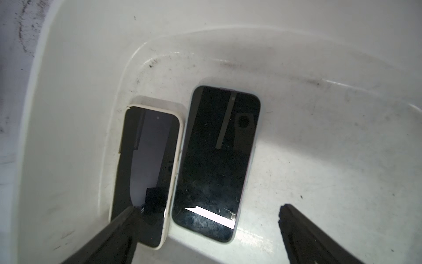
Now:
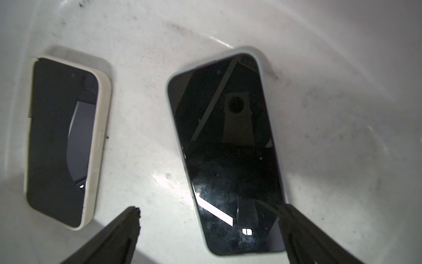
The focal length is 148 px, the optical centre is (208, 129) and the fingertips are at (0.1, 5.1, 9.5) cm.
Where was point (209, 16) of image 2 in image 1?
[256, 52]
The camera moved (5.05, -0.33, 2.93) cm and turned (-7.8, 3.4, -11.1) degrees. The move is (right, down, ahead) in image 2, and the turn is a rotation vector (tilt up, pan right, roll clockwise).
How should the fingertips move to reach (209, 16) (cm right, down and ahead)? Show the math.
In image 1: (256, 52)
Lens distortion: small
Corrected for the turn = (256, 52) rotated by (7.8, -3.4, 11.1) degrees = (267, 37)
Shift in x = 267 − 209 = 58 px
Pixels from centre = 267 − 208 = 59 px
Depth = (focal length × move right − pixels from centre × move ahead) / shift = (148 × 5.05 − 59 × 2.93) / 58 = (747.4 − 172.87) / 58 = 574.53 / 58 = 9.9 cm
Right of the camera ≈ 0.1 cm
Down from the camera ≈ -7.0 cm
Offset = (right, down, depth) − fingertips = (0.1, -7.0, 9.9) − (0.1, 5.1, 9.5) = (0.0, -12.1, 0.4) cm
Between the fingers? no
